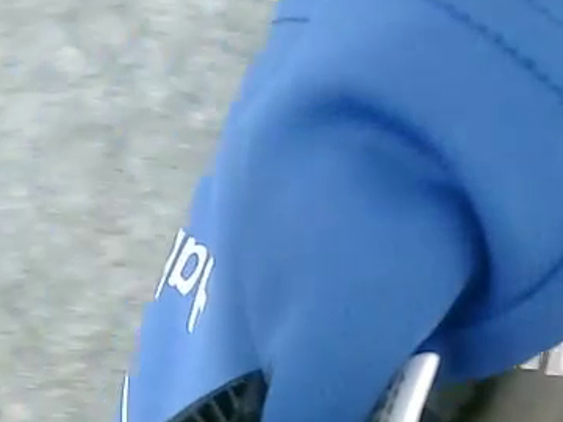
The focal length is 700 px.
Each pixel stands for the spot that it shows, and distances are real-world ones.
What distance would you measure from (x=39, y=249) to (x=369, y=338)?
0.150 metres

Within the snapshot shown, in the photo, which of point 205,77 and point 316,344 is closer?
point 316,344

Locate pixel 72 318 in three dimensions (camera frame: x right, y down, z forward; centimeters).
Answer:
(-6.3, 3.3, 22.1)

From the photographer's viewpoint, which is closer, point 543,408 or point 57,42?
point 543,408

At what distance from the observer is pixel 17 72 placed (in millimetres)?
227

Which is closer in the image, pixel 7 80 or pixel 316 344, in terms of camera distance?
pixel 316 344

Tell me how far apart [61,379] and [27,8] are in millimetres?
112

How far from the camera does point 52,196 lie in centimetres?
22.3

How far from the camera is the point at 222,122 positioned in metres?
0.218

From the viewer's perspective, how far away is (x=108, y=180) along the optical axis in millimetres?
221

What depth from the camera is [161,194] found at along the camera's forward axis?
0.219m

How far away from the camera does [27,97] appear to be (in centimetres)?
22.6

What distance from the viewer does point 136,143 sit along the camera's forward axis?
8.69 inches

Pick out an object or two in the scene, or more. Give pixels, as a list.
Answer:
- blue shirt (466, 169)

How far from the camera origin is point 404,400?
0.342ft

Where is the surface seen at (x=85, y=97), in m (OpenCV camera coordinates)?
(-0.058, -0.033, 0.223)

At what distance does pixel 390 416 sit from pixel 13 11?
0.181 m
